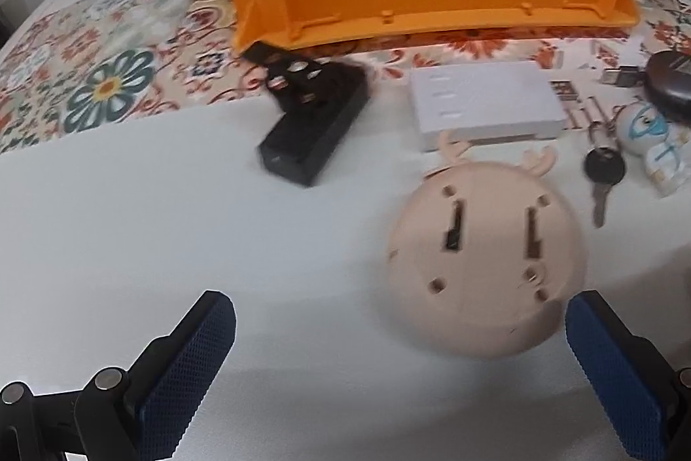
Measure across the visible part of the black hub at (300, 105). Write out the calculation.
Actual size ≈ 5.7 cm
Opposite edges: (285, 180), (310, 58)
Size in the image = √((310 − 285)² + (180 − 58)²) = 125 px
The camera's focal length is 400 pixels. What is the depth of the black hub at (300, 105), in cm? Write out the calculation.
Depth = focal length × actual size / size in the image = 400 × 5.7 / 125 = 18.2 cm
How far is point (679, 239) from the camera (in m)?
0.161
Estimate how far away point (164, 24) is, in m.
0.292
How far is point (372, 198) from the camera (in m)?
0.181
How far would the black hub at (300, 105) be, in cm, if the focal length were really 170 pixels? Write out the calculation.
Depth = focal length × actual size / size in the image = 170 × 5.7 / 125 = 7.8 cm
